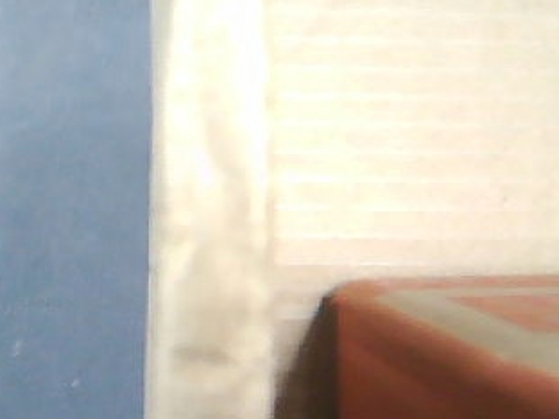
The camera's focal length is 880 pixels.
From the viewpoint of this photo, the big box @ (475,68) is 269mm away.
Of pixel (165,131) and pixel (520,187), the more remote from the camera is pixel (520,187).
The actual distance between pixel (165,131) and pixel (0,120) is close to 550mm.
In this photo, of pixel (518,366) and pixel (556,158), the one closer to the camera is pixel (518,366).
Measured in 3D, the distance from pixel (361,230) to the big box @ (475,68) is 60mm.
